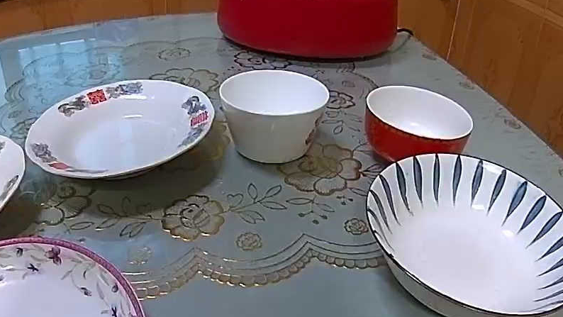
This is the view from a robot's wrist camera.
Q: Can the hand, opened 6 in, get around the white bowl located at (271, 115)? (yes/no)
A: Yes.
Q: At which pixel can you see a wide blue-striped bowl, and how far away, in inches?
A: (478, 237), 13.5 in
Q: At which pixel can you see the red electric pot, and how far away, in inches?
A: (309, 5), 23.4 in
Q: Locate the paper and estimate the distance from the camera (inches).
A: Paper not visible.
